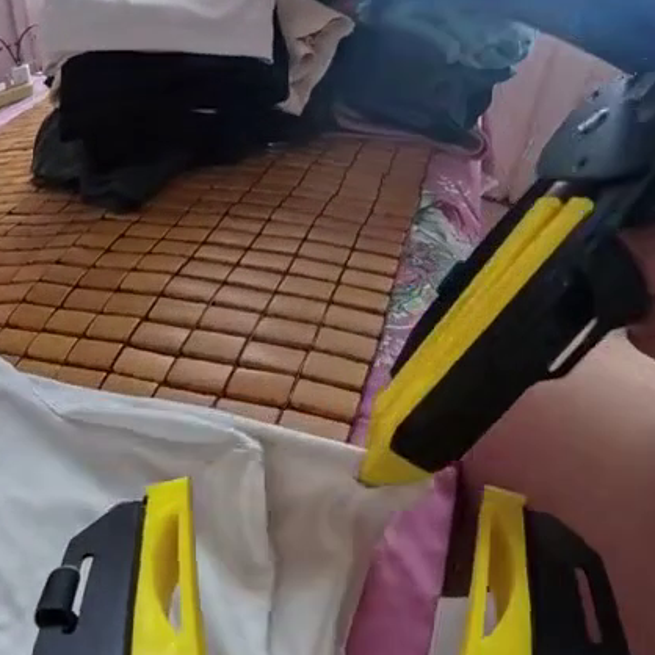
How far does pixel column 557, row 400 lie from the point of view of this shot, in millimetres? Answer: From where the picture was taken, pixel column 557, row 400 is about 201 millimetres away.
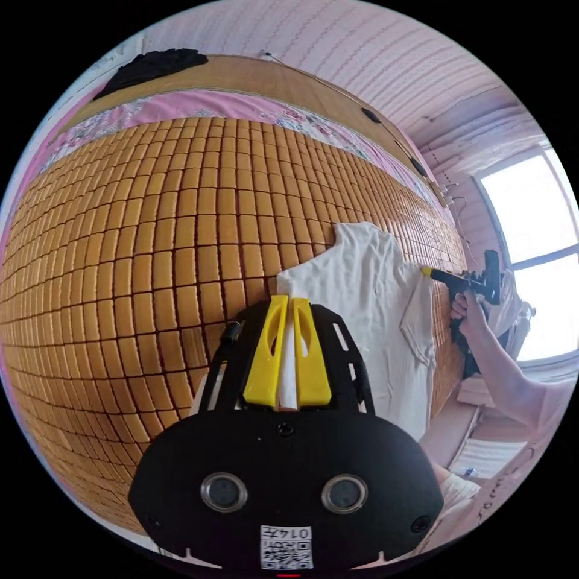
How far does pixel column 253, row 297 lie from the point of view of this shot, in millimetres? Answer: From where the picture was taken, pixel column 253, row 297 is about 195 millimetres away.
